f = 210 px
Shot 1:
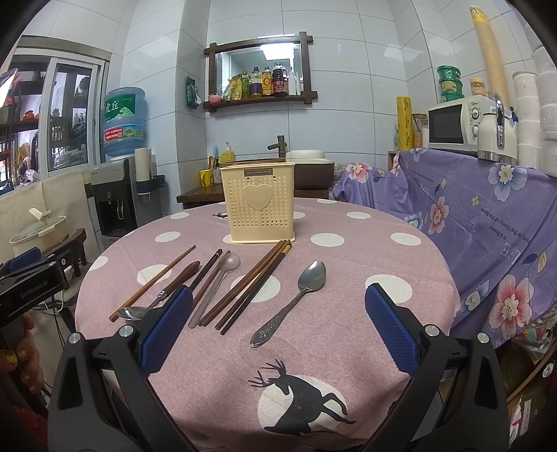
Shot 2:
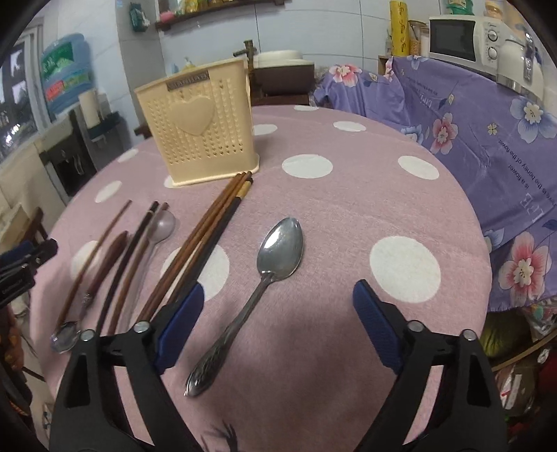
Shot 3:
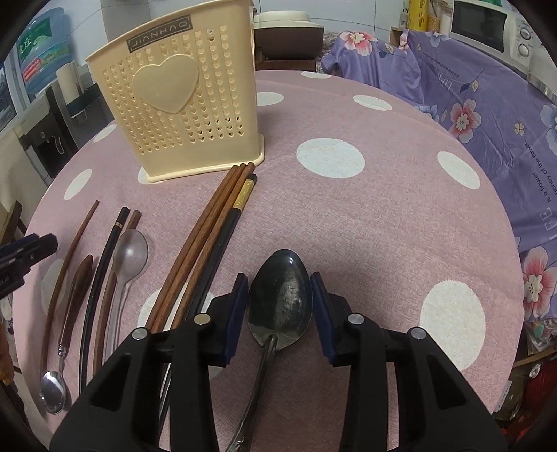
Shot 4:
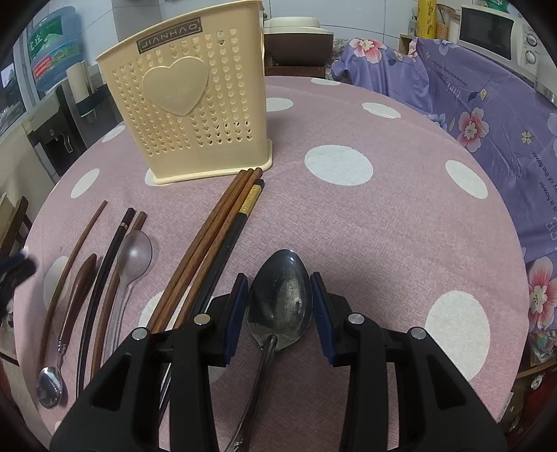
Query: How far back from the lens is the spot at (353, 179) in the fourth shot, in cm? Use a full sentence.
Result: The distance from the camera to the spot at (353, 179) in the fourth shot is 18.6 centimeters.
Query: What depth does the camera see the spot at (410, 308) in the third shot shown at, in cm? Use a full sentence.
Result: Relative to the camera, the spot at (410, 308) in the third shot shown sits at a depth of 11.1 centimeters.
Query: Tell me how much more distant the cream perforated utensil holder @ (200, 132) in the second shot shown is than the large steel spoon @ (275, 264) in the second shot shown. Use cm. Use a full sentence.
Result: The camera's distance to the cream perforated utensil holder @ (200, 132) in the second shot shown is greater than its distance to the large steel spoon @ (275, 264) in the second shot shown by 7.0 centimeters.
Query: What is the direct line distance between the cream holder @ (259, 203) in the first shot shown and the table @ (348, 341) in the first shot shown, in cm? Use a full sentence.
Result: Going straight from the cream holder @ (259, 203) in the first shot shown to the table @ (348, 341) in the first shot shown covers 28.9 centimeters.
